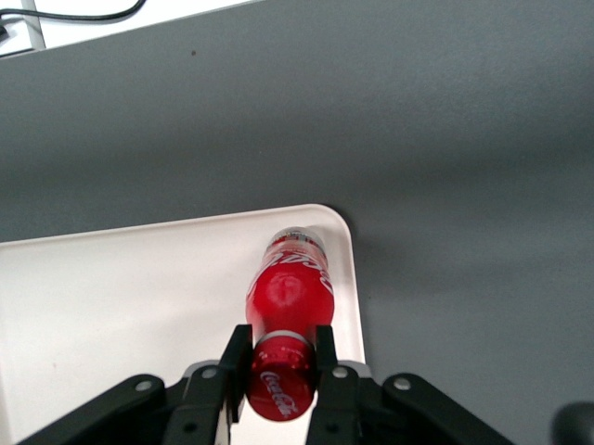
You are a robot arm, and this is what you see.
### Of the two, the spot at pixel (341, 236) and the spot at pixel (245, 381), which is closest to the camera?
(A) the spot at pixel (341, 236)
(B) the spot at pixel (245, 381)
(B)

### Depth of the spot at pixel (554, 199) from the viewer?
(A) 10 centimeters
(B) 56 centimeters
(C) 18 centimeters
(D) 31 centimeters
(D)

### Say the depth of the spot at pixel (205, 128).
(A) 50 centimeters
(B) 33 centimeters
(B)

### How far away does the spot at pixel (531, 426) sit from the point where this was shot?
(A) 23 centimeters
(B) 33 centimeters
(B)

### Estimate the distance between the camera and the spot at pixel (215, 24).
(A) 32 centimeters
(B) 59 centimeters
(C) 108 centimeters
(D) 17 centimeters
(A)

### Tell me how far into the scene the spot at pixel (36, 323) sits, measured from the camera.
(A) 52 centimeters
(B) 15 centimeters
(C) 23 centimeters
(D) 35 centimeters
(D)

